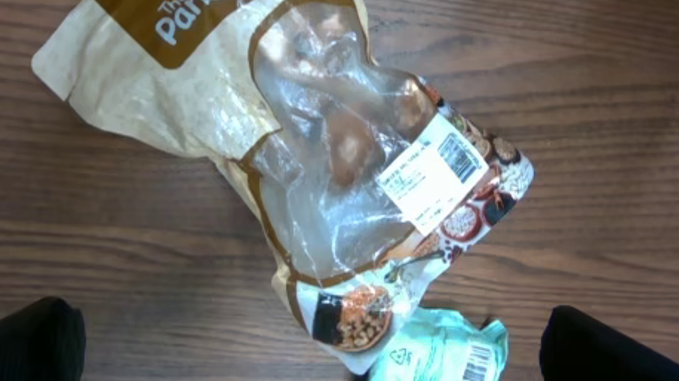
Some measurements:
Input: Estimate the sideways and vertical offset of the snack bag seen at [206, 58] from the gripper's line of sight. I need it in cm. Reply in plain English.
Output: 4 cm to the left and 2 cm up in the gripper's frame.
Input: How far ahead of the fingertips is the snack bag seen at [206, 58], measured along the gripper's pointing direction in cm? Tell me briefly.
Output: Around 13 cm to go.
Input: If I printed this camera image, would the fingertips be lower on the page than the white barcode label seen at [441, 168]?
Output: Yes.
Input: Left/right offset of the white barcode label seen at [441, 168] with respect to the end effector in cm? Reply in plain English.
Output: 6 cm to the right to line up with the white barcode label seen at [441, 168].
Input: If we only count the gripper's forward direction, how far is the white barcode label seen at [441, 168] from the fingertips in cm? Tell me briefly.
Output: 14 cm from the fingertips.
